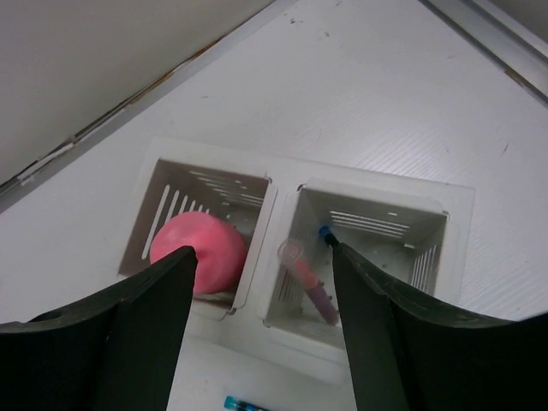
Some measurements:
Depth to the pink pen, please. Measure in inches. 6.9
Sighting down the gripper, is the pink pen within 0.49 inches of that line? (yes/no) No.
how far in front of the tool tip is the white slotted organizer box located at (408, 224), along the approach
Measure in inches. 1.4
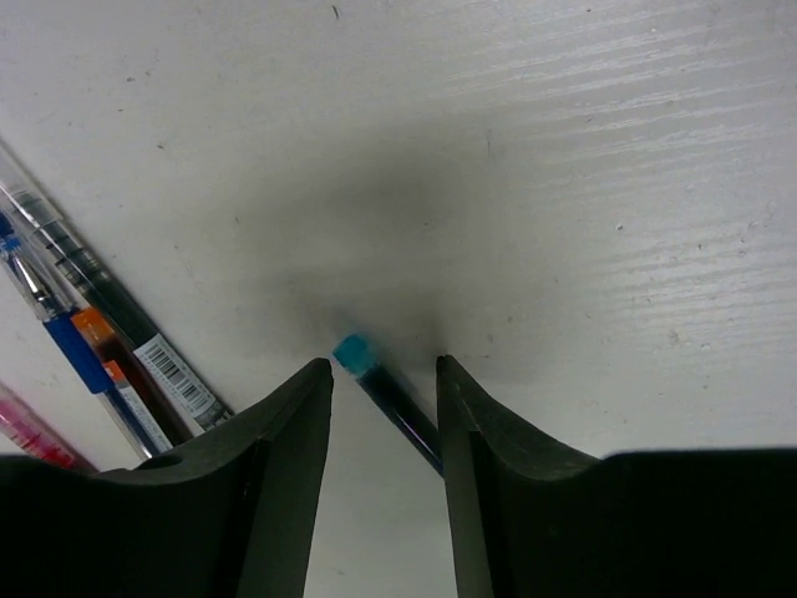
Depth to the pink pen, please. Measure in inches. 7.4
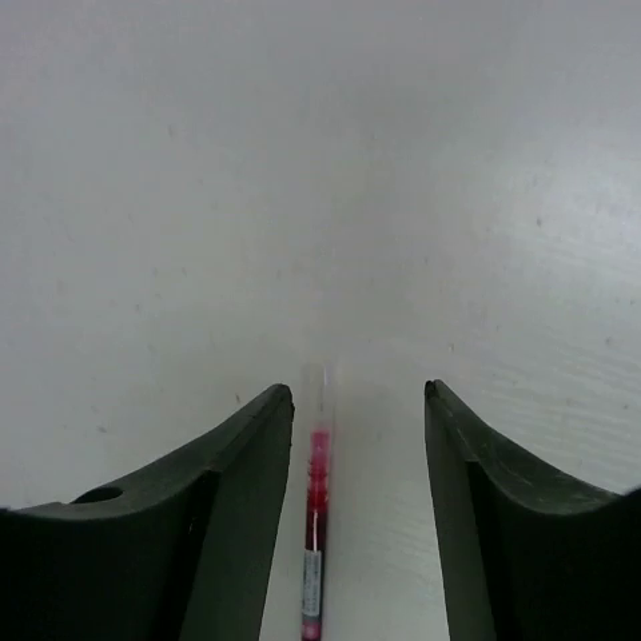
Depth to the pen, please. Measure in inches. 9.1
